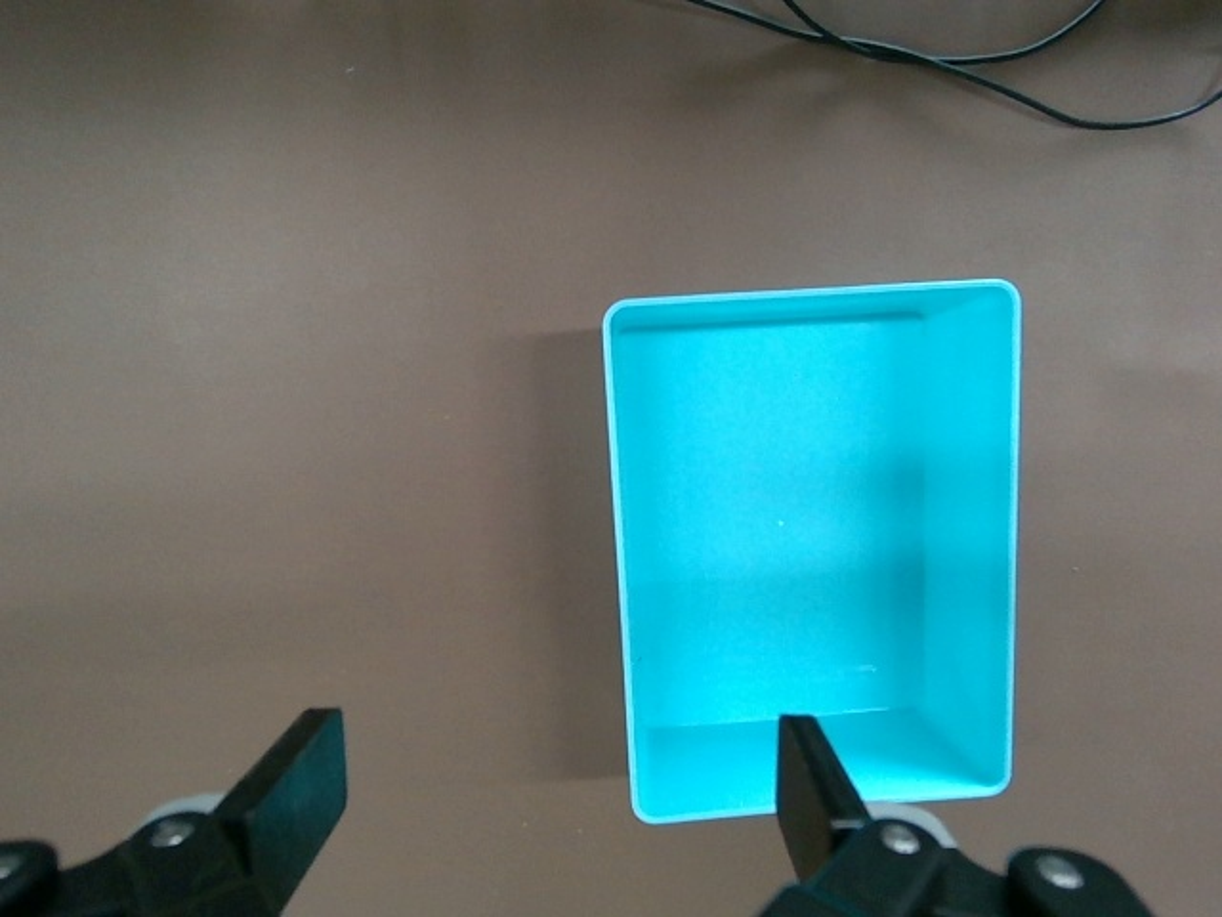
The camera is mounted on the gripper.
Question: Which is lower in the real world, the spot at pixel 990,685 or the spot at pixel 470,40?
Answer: spot at pixel 470,40

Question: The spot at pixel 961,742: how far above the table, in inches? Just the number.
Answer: 2

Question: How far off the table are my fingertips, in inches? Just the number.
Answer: 15

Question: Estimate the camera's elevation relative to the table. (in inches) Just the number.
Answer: 21

